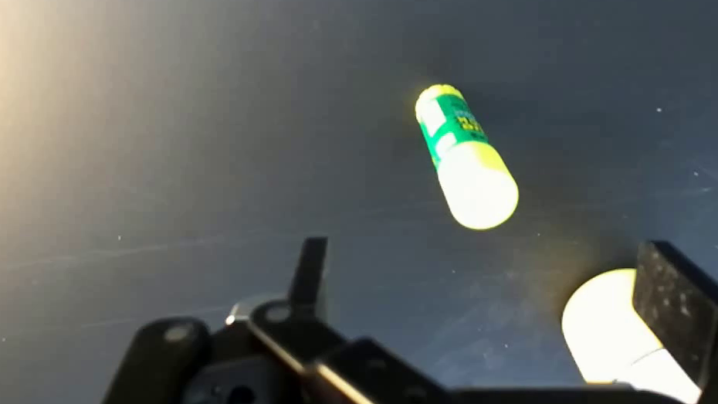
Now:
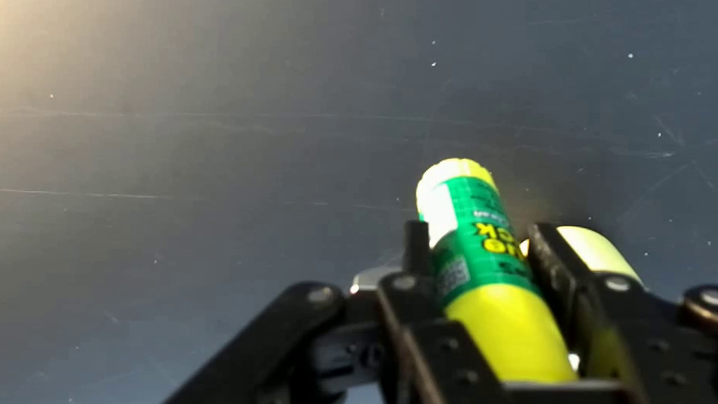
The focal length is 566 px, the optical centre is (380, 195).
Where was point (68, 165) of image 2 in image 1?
[145, 292]
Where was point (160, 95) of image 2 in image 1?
[222, 219]
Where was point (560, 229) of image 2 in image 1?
[612, 271]
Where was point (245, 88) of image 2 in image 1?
[299, 200]
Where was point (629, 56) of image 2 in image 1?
[659, 110]
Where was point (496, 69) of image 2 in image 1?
[532, 143]
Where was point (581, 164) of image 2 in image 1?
[625, 212]
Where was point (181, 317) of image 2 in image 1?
hidden
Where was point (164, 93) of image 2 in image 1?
[224, 216]
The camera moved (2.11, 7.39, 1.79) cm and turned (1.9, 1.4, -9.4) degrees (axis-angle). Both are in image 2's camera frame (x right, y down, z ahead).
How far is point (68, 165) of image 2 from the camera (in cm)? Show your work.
Same point in image 1: (145, 292)
Lens distortion: small
Corrected for the turn = (145, 292) rotated by (-1.9, -1.4, 9.4) degrees = (113, 271)
Disparity in y = 271 - 165 = 106 px
Pixels from centre = 271 - 195 = 76 px
Depth = (focal length × move down - pixels from centre × move ahead) / disparity = (566 × 7.39 - 76 × 1.79) / 106 = (4182.74 - 136.04) / 106 = 4046.7 / 106 = 38.2 cm
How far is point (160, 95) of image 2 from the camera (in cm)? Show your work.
Same point in image 1: (222, 219)
Lens distortion: small
Corrected for the turn = (222, 219) rotated by (-1.9, -1.4, 9.4) degrees = (203, 210)
Disparity in y = 210 - 95 = 115 px
Pixels from centre = 210 - 195 = 15 px
Depth = (focal length × move down - pixels from centre × move ahead) / disparity = (566 × 7.39 - 15 × 1.79) / 115 = (4182.74 - 26.85) / 115 = 4155.89 / 115 = 36.1 cm
